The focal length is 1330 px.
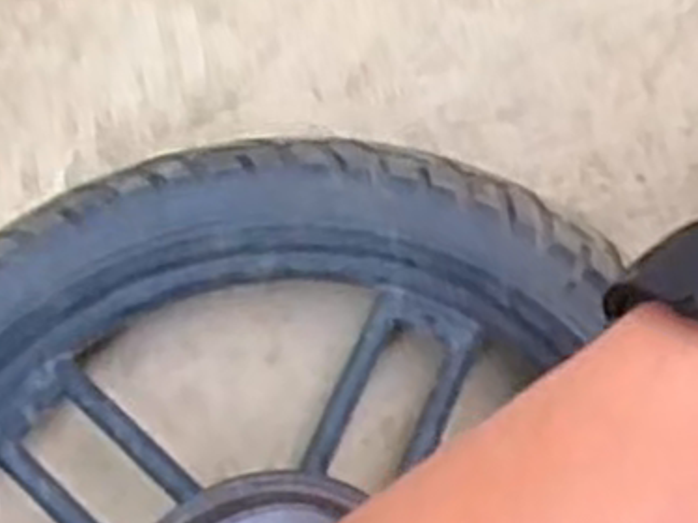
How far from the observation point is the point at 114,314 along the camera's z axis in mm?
534

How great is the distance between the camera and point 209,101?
24.21 inches

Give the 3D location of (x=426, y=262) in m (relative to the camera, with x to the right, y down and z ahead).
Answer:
(0.030, 0.000, 0.519)

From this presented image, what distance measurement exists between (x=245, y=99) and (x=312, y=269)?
0.383 ft

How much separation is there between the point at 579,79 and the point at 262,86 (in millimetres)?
147

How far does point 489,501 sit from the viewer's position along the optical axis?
0.631 feet

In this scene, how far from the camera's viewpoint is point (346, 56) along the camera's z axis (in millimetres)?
616

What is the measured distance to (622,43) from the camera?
0.61 m

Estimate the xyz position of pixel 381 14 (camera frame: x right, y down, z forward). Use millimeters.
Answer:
(15, -116, 619)

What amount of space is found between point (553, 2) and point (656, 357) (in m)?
0.43

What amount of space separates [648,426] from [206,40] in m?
0.46

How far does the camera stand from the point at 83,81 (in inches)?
24.46

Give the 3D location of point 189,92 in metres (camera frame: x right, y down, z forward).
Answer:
(-0.073, -0.078, 0.618)

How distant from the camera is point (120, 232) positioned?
20.64 inches

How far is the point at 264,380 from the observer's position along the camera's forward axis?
1.878 ft

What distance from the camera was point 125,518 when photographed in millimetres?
553

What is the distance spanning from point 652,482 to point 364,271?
33.8 cm
